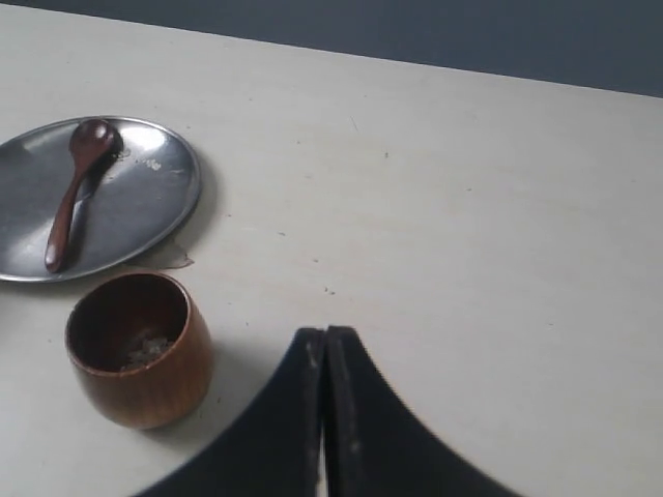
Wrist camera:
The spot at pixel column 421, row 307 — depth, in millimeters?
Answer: 381
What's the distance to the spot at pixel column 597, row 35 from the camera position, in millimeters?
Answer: 634
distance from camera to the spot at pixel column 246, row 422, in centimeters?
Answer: 7.7
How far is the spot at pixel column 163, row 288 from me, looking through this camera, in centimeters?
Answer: 30.4
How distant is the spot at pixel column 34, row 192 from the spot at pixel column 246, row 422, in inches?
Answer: 17.4
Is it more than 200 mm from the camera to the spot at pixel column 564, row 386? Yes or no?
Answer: Yes
